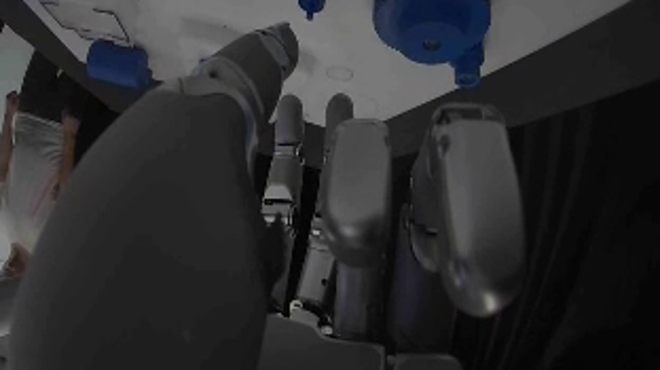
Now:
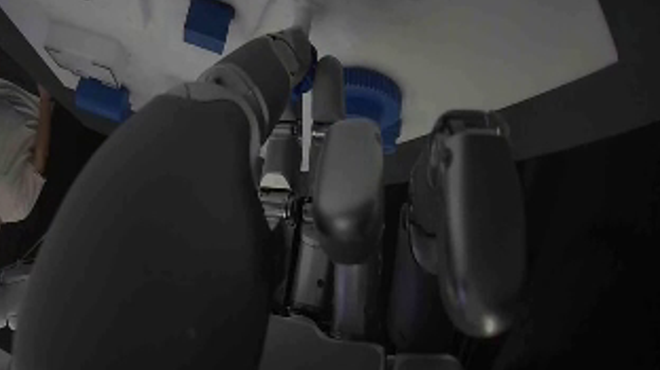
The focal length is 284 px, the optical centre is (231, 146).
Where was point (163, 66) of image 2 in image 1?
[179, 6]
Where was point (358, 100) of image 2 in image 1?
[438, 3]
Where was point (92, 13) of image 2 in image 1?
out of view
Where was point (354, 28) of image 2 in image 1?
out of view
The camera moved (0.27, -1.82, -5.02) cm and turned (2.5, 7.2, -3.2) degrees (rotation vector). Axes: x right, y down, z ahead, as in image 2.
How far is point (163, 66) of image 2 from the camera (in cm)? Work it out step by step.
In image 1: (179, 6)
Lens distortion: too large to triangulate
Depth by eye ≈ 23.6 cm
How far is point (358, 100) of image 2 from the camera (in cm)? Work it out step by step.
In image 1: (438, 3)
Lens distortion: too large to triangulate
Depth by eye ≈ 16.1 cm
